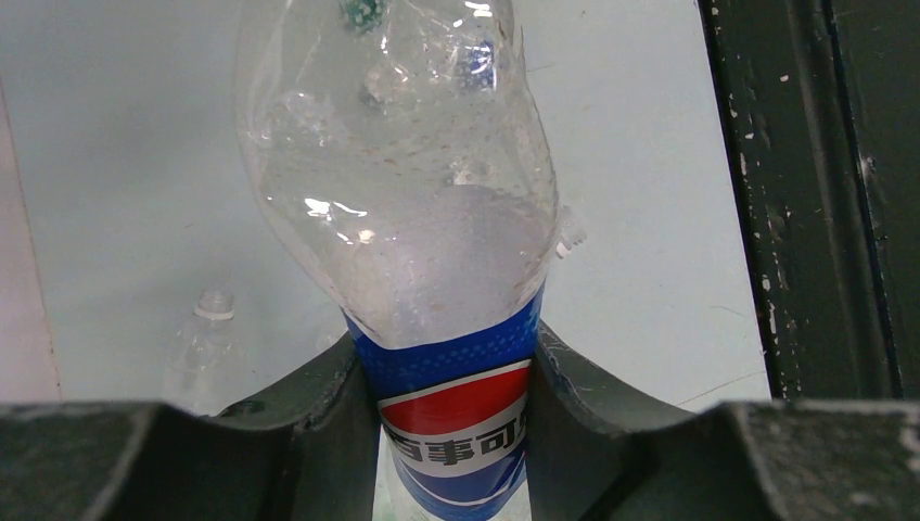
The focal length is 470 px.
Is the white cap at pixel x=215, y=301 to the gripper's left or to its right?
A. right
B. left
B

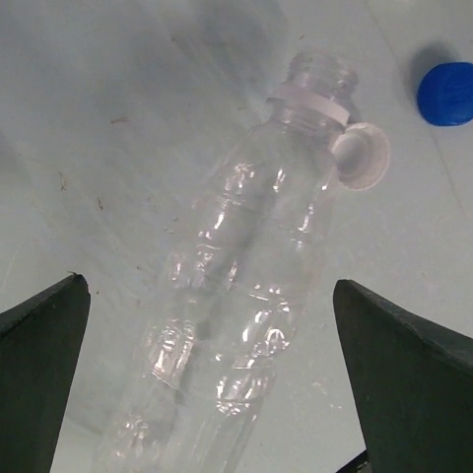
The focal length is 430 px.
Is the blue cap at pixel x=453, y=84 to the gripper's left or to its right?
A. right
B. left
A

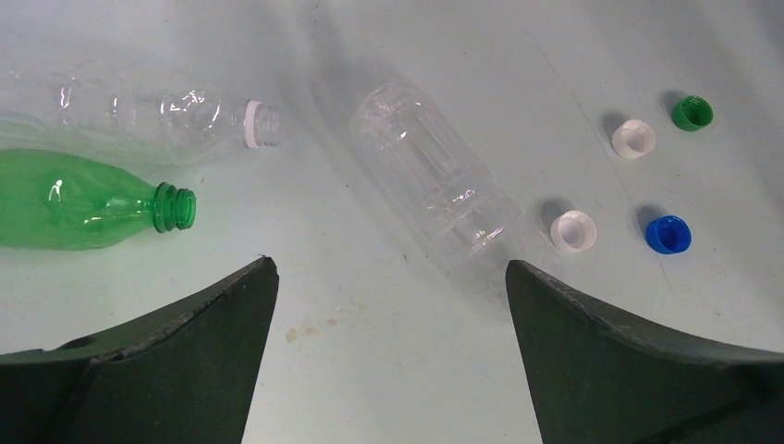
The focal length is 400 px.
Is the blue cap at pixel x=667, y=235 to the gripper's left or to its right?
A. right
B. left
A

